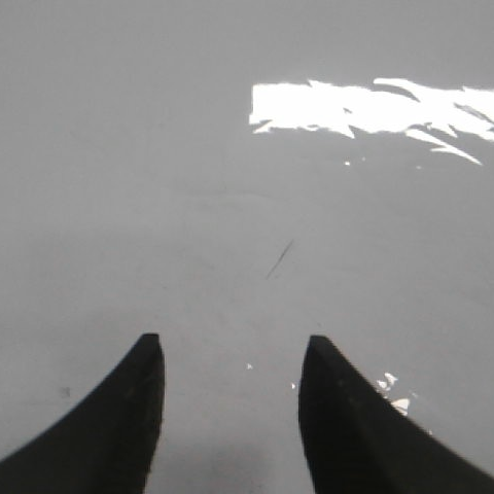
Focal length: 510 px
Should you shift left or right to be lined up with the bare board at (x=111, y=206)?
left

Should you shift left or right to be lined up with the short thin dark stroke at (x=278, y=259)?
right

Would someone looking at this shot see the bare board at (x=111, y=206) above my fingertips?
yes

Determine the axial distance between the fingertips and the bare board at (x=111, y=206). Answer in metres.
approx. 0.076 metres

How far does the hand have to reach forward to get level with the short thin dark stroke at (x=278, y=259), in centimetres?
approx. 6.7 centimetres

